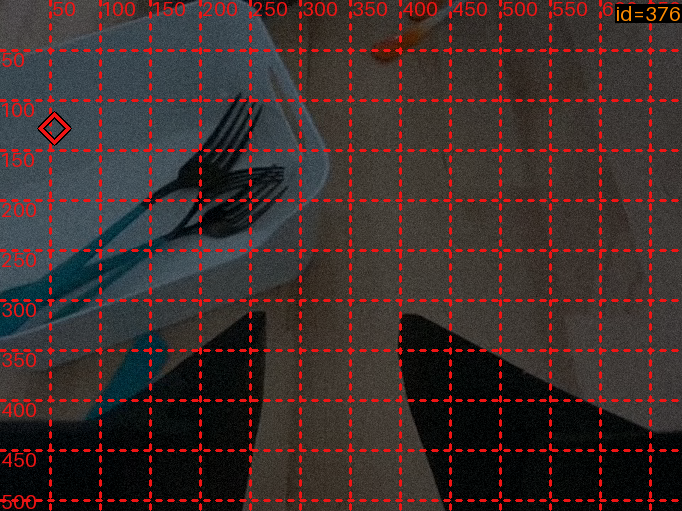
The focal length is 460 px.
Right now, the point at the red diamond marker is 237 millimeters from the gripper tips.
